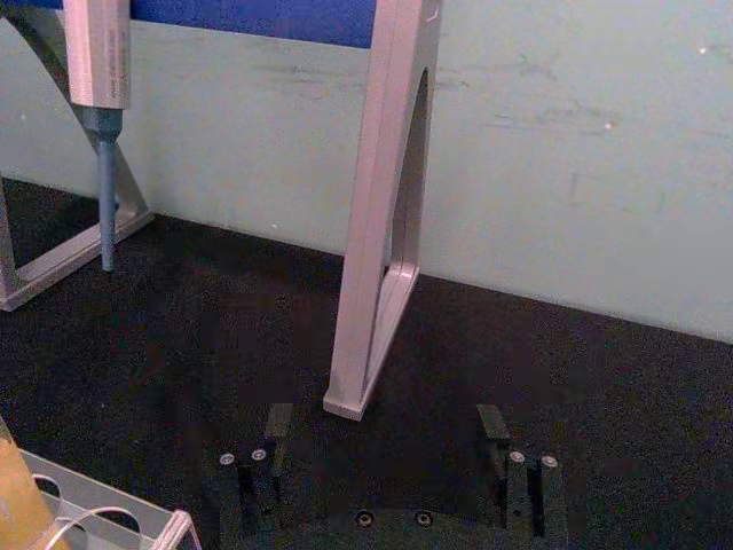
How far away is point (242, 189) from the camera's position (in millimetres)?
436

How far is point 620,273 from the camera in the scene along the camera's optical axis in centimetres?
37.1

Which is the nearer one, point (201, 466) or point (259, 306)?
point (201, 466)

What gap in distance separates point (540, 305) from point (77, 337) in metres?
0.37

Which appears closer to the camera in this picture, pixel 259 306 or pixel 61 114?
pixel 259 306

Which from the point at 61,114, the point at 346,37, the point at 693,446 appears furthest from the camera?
the point at 61,114

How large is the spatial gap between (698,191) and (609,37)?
13.0 cm

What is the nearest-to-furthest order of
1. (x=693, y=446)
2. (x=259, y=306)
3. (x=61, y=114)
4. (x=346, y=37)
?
(x=346, y=37) < (x=693, y=446) < (x=259, y=306) < (x=61, y=114)

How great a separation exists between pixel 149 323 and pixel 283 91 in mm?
214

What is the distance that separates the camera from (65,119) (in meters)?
0.46

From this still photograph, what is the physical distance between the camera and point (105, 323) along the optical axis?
33.9 centimetres

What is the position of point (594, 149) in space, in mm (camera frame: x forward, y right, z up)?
(327, 169, 92)

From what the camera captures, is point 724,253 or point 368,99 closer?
point 368,99

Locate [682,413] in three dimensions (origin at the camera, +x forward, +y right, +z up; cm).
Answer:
(30.5, 21.7, -9.4)

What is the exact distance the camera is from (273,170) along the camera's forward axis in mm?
415

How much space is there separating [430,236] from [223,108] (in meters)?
0.21

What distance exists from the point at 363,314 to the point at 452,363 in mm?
107

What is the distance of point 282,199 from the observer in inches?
16.92

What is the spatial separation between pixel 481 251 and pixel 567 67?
0.16 meters

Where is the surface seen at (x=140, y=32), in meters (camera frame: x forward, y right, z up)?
(0.379, -0.190, 0.206)

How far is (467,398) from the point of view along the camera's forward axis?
0.998ft

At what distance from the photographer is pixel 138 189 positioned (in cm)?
43.7

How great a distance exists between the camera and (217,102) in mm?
394
